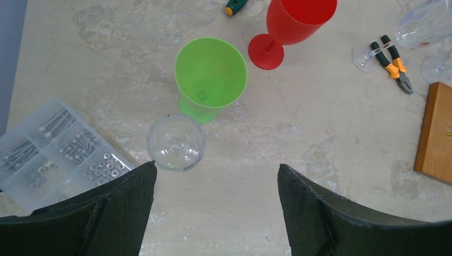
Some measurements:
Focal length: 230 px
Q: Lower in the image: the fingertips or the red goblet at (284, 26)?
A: the fingertips
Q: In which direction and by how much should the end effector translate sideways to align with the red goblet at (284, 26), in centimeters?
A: right: 8.4 cm
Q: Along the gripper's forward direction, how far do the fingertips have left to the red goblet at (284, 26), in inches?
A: about 9.0 in
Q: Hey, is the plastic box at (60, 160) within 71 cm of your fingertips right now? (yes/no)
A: yes
